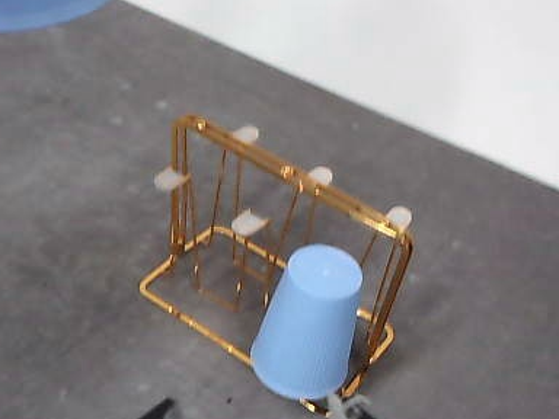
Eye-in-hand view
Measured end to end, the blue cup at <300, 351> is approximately 12.5 cm.
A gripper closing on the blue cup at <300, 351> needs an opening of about 6.8 cm.
